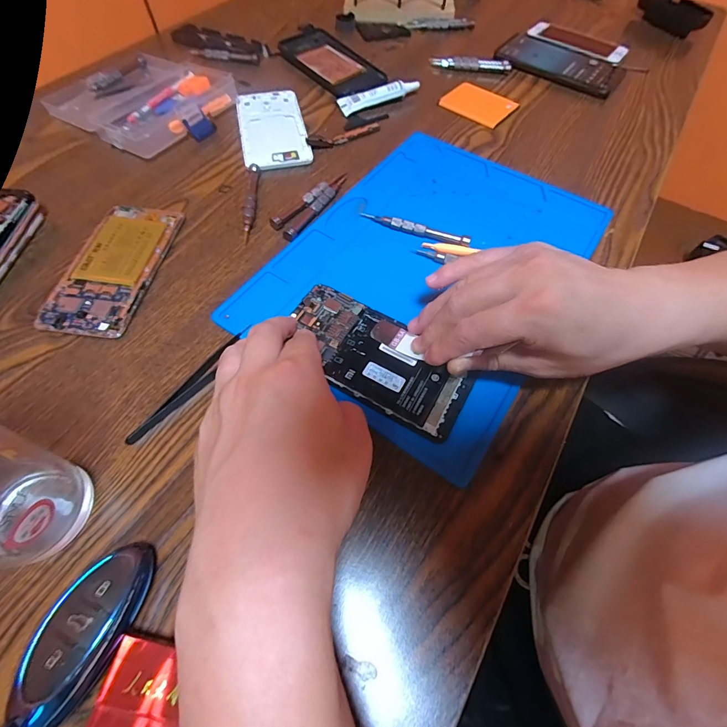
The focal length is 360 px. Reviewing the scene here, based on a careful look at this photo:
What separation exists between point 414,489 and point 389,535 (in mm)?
31

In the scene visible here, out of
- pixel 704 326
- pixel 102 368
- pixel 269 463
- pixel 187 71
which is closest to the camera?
pixel 269 463

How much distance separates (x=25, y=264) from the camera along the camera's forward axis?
32.0 cm

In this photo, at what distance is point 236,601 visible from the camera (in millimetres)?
127

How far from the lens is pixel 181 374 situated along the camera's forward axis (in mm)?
269

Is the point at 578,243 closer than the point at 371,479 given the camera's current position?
No

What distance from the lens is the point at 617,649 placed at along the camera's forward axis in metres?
0.263

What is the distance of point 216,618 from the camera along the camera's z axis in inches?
4.95

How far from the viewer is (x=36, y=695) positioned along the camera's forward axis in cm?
16.5

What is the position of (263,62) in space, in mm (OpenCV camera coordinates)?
(-138, -414, 501)

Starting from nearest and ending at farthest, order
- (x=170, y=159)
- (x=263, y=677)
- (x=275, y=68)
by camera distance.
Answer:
(x=263, y=677), (x=170, y=159), (x=275, y=68)

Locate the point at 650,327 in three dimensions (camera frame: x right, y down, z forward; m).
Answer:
(0.172, -0.021, 0.219)

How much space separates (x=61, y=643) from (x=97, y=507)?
2.81 inches

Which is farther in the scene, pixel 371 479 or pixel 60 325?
pixel 60 325

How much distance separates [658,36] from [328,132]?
576mm

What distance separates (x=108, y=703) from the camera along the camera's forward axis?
172 mm

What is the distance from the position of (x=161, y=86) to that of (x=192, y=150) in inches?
4.96

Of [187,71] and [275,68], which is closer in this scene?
[187,71]

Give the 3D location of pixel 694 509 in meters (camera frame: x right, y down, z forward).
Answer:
(0.254, 0.112, 0.279)

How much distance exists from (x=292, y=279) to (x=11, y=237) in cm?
24.2

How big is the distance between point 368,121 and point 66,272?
353mm

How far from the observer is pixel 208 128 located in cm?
41.5

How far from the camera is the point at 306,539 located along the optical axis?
0.140m
